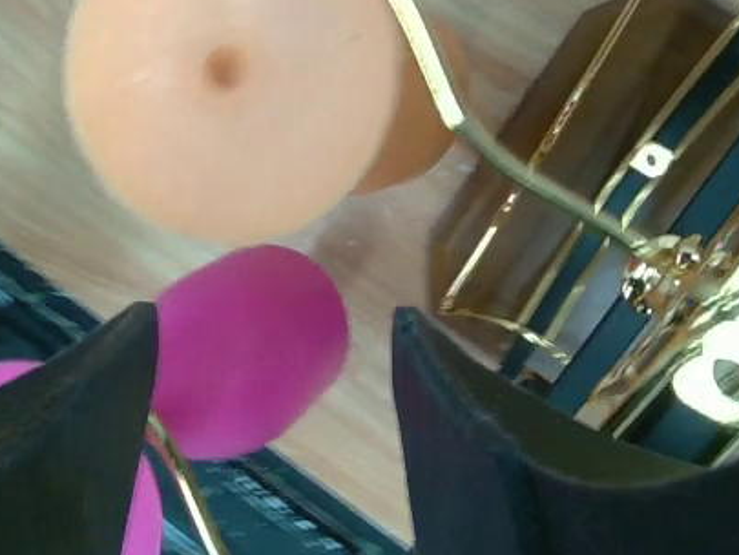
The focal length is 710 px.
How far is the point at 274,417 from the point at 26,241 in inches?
11.91

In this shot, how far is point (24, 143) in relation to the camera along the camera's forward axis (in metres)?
0.47

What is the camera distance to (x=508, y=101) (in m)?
0.39

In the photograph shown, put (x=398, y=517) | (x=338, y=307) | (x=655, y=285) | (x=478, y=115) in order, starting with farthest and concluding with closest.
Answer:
(x=398, y=517)
(x=478, y=115)
(x=338, y=307)
(x=655, y=285)

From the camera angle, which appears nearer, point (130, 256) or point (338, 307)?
point (338, 307)

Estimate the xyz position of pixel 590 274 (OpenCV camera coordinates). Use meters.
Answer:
(0.114, -0.002, 0.380)

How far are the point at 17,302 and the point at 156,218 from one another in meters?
0.39

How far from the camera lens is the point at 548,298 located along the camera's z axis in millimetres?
379

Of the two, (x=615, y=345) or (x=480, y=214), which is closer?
(x=615, y=345)

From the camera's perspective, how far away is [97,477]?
10.6 cm

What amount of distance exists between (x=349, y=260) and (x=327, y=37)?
293mm

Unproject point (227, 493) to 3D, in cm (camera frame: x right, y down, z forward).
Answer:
(-9.4, 14.2, 46.9)

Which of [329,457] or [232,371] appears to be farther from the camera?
[329,457]

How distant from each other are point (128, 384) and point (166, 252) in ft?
1.14

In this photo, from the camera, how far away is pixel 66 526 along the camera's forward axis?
0.09 metres

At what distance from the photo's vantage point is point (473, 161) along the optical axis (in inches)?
15.88

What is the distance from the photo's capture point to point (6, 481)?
7.3 centimetres

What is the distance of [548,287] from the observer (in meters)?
0.38

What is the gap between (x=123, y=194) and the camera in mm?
154

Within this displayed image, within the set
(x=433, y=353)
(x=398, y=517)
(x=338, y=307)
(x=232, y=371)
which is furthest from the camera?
(x=398, y=517)

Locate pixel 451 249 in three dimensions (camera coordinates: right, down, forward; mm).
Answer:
(46, -17, 412)

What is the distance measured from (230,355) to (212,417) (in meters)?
0.03

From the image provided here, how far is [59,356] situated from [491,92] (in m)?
0.33
